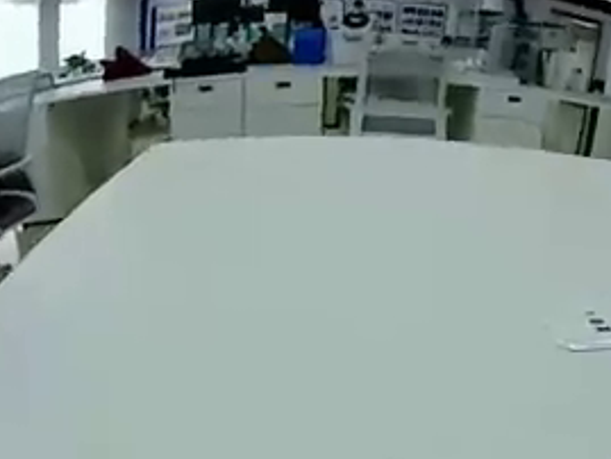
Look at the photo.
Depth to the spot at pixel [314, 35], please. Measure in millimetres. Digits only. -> 3190
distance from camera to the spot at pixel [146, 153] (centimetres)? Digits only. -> 78.1
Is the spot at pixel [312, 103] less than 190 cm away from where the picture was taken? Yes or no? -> No.
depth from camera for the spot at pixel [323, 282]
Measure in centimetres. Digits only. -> 35.6
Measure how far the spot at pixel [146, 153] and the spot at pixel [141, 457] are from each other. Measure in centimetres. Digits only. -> 64.8
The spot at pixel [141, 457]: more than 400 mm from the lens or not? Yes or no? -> No.
